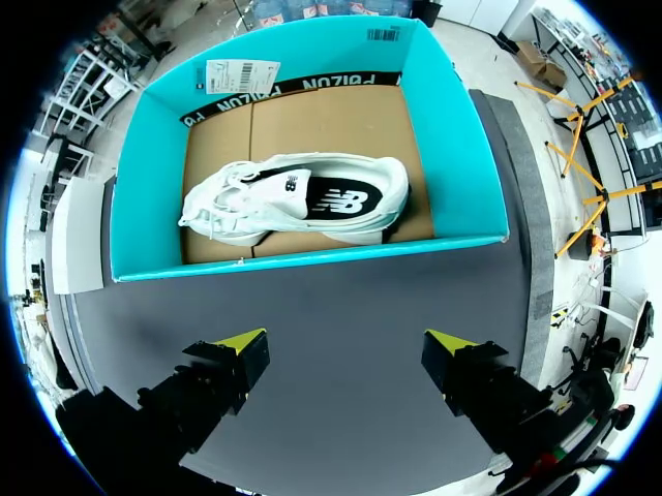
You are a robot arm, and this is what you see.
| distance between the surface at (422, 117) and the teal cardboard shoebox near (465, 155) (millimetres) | 115 |
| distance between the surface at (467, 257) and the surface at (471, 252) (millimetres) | 11 |
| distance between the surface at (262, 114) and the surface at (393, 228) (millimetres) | 283 |
